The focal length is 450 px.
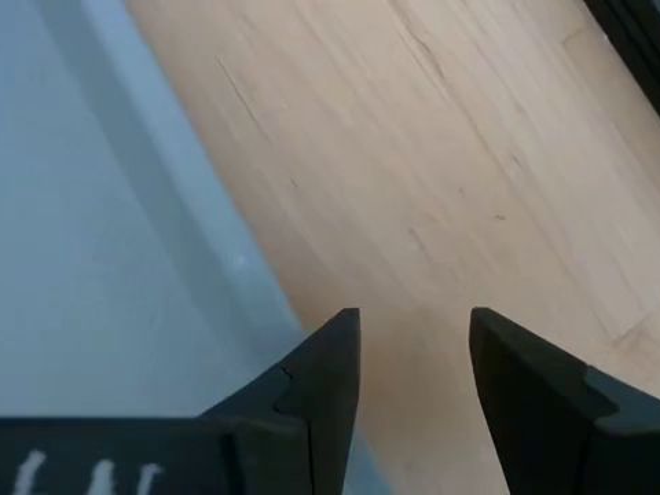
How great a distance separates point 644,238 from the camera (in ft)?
0.464

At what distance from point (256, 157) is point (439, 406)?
91 millimetres

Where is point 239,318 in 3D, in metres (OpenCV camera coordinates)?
(-0.024, 0.020, 0.125)

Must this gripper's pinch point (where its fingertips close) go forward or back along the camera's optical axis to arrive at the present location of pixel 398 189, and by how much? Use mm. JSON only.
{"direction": "forward", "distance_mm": 29}

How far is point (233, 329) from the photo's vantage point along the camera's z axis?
0.408 ft

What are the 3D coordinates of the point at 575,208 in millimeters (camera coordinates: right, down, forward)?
(82, -13, 141)

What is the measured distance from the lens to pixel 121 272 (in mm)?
126

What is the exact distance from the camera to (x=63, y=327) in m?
0.123

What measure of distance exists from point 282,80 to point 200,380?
91 mm

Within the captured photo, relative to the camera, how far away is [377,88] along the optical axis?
0.141 metres

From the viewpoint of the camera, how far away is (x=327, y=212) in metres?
0.133

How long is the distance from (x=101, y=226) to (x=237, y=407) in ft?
0.286

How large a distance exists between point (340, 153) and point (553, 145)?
72 mm

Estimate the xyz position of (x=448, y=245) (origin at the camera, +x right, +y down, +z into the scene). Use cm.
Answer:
(3.7, -0.1, 13.5)

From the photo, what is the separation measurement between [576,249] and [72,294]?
5.93 inches

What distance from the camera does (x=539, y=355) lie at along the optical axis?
7.4 cm

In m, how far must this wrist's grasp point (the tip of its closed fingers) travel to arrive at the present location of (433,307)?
0.027

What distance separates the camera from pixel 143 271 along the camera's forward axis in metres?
0.126

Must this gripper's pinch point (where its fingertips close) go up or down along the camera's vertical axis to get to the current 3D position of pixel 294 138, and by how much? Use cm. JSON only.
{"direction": "up", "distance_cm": 5.2}

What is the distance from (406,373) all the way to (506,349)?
0.178ft

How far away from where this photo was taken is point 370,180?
136mm

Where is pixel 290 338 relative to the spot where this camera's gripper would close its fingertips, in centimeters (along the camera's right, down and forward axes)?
(-3.1, 0.6, 1.8)
